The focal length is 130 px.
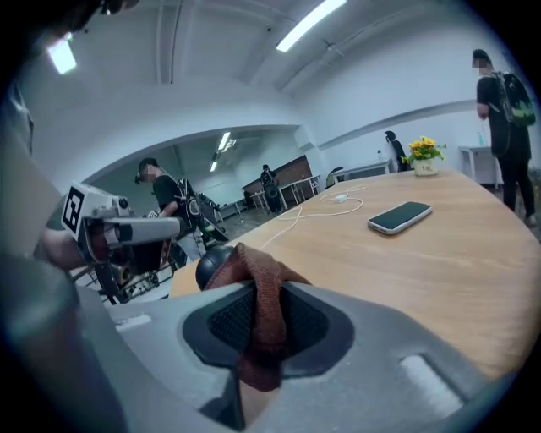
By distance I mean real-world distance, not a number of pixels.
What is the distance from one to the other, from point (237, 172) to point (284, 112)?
412.2 cm

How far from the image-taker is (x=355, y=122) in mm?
2003

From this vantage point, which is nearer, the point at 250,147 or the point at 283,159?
the point at 283,159

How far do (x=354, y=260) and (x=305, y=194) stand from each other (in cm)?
408.0

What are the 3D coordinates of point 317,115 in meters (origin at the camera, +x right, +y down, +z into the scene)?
(1.069, -2.419, 2.471)

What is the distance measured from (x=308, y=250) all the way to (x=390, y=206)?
275 mm

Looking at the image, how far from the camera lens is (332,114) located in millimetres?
2235

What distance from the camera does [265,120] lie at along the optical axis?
7.171 feet

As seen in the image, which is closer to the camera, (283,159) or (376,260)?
(376,260)

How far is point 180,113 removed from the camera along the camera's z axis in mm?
1398

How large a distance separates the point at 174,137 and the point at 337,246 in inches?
90.19

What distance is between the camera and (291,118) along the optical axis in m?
2.542

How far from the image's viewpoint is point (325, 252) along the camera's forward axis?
0.769ft

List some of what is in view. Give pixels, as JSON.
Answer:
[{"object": "brown cloth", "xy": [259, 296]}]

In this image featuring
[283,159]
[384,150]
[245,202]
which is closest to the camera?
[384,150]

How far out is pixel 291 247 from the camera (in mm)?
302

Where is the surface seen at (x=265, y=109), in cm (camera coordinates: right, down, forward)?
(-13.8, -224.5, 219.8)

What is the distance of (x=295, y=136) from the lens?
9.891 feet
